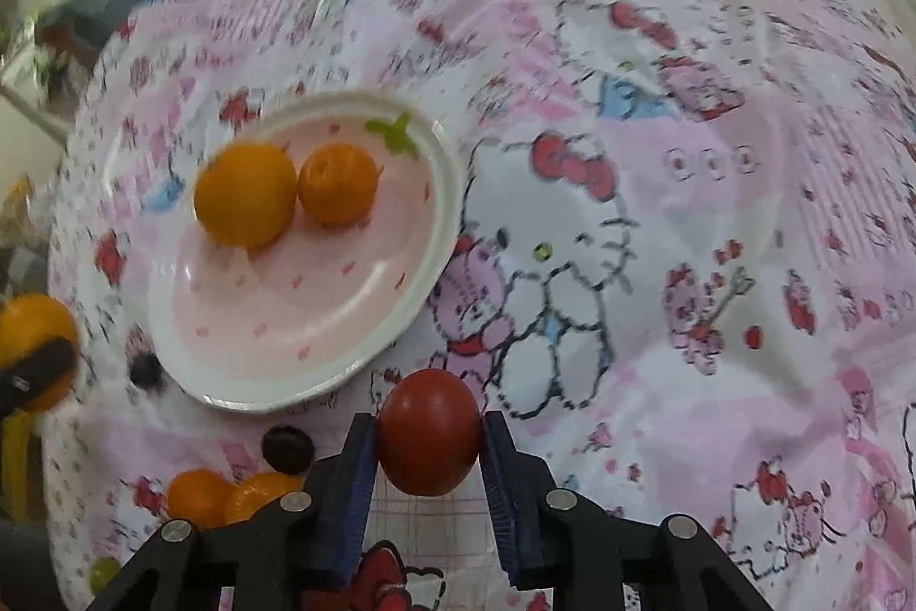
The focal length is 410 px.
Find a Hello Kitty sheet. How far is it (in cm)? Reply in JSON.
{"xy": [707, 291], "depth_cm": 15.4}
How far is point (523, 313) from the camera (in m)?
0.167
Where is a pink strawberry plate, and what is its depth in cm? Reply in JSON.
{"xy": [266, 330], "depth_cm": 20.7}
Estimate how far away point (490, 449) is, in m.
0.097
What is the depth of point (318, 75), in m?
0.251
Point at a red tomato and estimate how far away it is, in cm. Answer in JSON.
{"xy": [428, 420], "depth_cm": 10.7}
